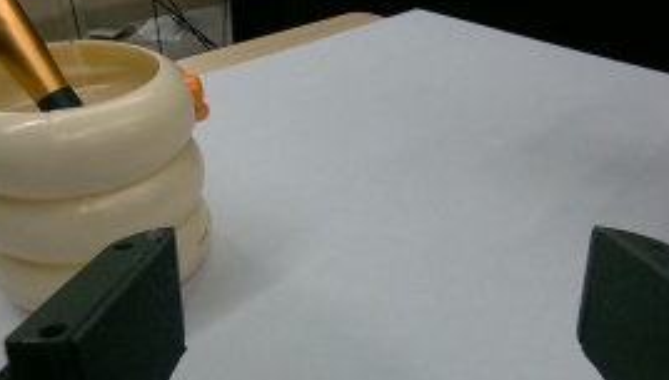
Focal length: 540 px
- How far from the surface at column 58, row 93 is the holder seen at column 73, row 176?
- 4.5 centimetres.
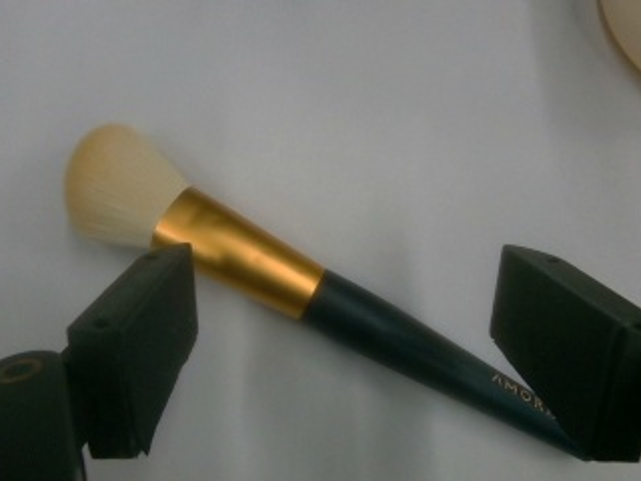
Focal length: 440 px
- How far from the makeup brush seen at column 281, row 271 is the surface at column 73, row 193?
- 6.0 centimetres.
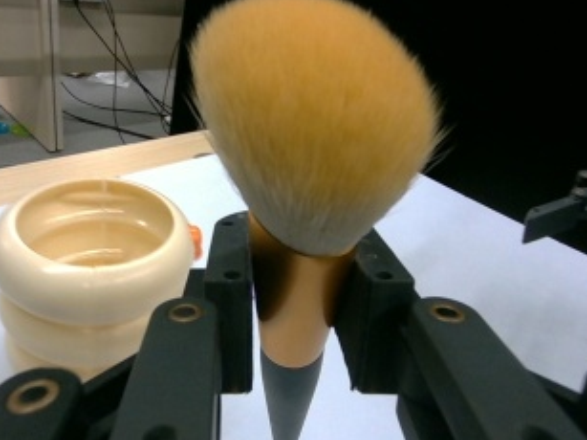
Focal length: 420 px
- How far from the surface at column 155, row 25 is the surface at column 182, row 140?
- 138.9 centimetres.
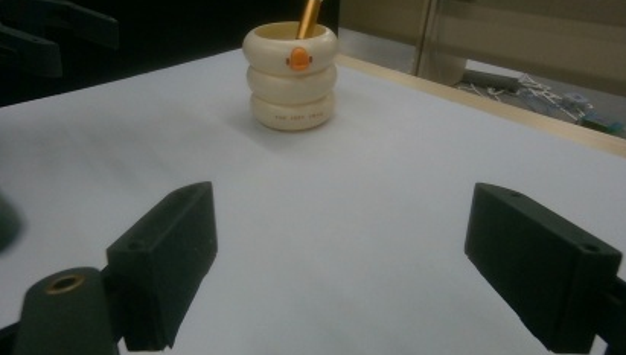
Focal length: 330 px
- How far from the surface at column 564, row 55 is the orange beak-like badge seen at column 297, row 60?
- 152.3 centimetres.
